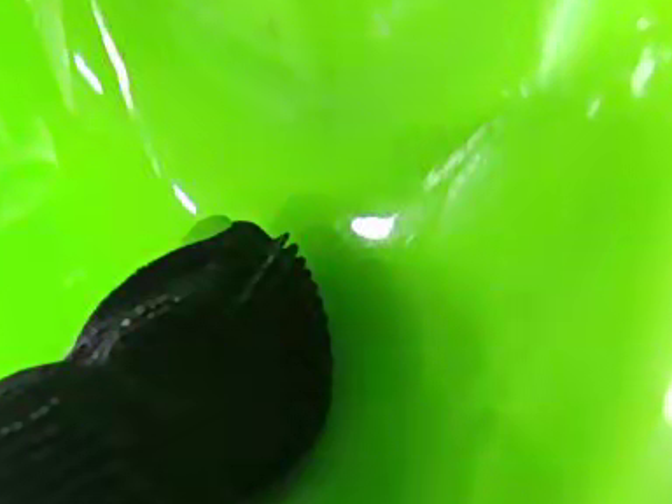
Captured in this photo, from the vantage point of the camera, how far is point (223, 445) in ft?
0.259

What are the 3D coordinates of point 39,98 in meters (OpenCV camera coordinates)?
(-0.044, -0.022, 0.143)

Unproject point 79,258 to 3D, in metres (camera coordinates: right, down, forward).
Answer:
(-0.037, 0.001, 0.137)

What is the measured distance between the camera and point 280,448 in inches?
3.48

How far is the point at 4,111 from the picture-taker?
0.145 metres

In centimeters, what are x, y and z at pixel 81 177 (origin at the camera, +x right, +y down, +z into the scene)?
(-3.7, -1.0, 13.9)

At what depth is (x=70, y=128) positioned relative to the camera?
0.461ft

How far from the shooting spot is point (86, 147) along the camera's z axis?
139 mm

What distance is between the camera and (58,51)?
0.463 feet

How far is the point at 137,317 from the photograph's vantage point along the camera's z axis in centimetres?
8.5

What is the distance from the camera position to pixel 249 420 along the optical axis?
0.084 m

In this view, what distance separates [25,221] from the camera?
0.140 metres
